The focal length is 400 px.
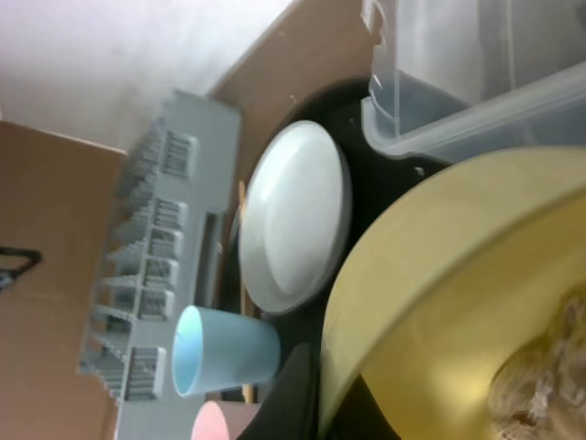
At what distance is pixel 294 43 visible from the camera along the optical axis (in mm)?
497

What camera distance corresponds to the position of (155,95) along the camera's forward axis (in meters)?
0.83

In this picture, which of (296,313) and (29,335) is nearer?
(296,313)

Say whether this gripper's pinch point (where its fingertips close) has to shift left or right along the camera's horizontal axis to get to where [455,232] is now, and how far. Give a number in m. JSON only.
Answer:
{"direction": "right", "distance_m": 0.023}

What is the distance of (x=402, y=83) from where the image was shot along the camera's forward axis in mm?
172

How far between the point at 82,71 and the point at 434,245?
34.06 inches

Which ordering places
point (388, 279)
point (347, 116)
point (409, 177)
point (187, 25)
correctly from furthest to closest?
1. point (187, 25)
2. point (347, 116)
3. point (409, 177)
4. point (388, 279)

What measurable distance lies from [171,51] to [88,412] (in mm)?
873

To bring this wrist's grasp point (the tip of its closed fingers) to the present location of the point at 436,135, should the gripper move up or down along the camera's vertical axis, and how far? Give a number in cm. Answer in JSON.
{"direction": "up", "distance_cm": 6.5}

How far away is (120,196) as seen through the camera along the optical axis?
95.7 centimetres

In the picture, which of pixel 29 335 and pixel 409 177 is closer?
pixel 409 177

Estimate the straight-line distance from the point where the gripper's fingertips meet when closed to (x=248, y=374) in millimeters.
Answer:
285

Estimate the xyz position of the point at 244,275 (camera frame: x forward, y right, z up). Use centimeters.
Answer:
(43.3, -5.1, -6.0)

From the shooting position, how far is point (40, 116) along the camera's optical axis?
99.3cm

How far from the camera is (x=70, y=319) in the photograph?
40.21 inches

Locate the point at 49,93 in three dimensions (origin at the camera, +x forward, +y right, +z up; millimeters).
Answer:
(869, -514, 268)

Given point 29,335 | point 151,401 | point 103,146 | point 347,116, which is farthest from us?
point 103,146

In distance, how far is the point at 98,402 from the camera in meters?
1.01

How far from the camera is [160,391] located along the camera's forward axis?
1.631 feet

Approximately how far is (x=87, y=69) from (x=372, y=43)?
0.62 meters

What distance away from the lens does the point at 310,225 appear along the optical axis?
37.9 centimetres

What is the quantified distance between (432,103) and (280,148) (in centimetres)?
26.8

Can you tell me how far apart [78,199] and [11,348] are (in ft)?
1.25

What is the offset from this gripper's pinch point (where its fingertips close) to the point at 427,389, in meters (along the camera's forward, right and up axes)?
(0.041, 0.041, -0.025)

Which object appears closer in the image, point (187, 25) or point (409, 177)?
point (409, 177)

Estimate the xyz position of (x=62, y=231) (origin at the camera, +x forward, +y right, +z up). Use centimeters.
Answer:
(104.8, -58.5, -3.0)

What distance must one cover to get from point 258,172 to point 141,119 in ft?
2.00
